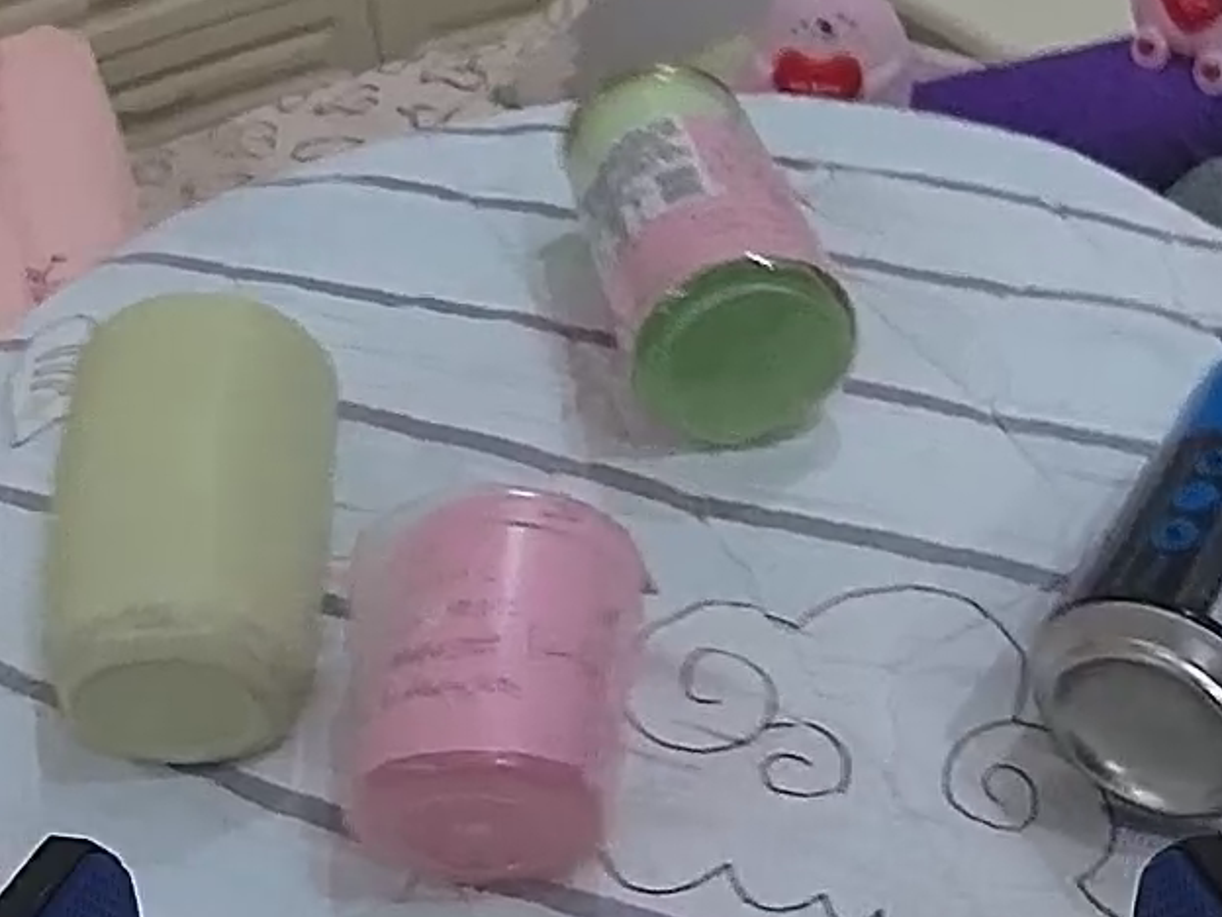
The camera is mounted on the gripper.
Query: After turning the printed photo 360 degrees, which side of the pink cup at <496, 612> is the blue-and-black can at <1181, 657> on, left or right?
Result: Right.
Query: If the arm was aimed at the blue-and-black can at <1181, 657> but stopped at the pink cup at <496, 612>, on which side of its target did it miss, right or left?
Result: Left.
